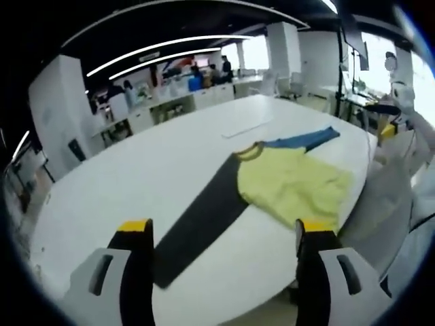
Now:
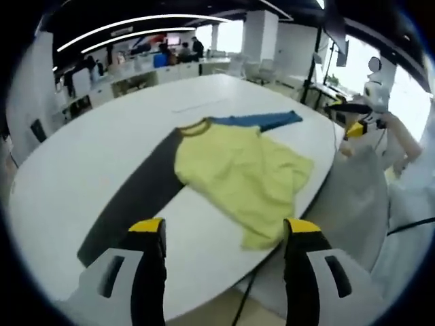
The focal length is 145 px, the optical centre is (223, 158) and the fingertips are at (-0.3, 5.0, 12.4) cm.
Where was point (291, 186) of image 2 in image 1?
[335, 198]
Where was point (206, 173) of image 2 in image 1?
[266, 193]
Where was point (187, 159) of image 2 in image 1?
[248, 181]
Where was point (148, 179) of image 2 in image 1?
[215, 201]
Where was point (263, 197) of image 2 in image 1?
[314, 211]
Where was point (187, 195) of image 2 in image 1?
[252, 212]
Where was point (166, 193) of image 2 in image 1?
[234, 212]
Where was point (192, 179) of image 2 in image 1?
[255, 199]
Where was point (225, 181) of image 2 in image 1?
[283, 199]
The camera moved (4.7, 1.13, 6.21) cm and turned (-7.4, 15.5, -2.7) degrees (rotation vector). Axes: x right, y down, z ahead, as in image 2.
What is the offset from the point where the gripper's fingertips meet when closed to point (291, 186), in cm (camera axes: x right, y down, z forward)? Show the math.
Same point in image 1: (335, 198)
Lens distortion: too large to triangulate
Depth by eye ~ 30.3 cm
Right of the camera ~ 15.9 cm
Down from the camera ~ 6.3 cm
From the fingertips = (right, down, depth) - fingertips = (15.9, 6.3, 30.3) - (-0.3, 5.0, 12.4) = (16.2, 1.3, 17.9) cm
Would closing now pinch that exact spot? no
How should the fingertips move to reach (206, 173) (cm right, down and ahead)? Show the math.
Same point in image 1: (266, 193)
Lens distortion: too large to triangulate
Depth by eye ~ 32.1 cm
Right of the camera = (x - centre x) * depth / focal length = (206 - 223) * 32.1 / 145 = -3.8 cm
Down from the camera = (y - centre y) * depth / focal length = (173 - 158) * 32.1 / 145 = 3.3 cm
From the fingertips = (right, down, depth) - fingertips = (-3.8, 3.3, 32.1) - (-0.3, 5.0, 12.4) = (-3.5, -1.7, 19.7) cm
Would closing now pinch that exact spot? no
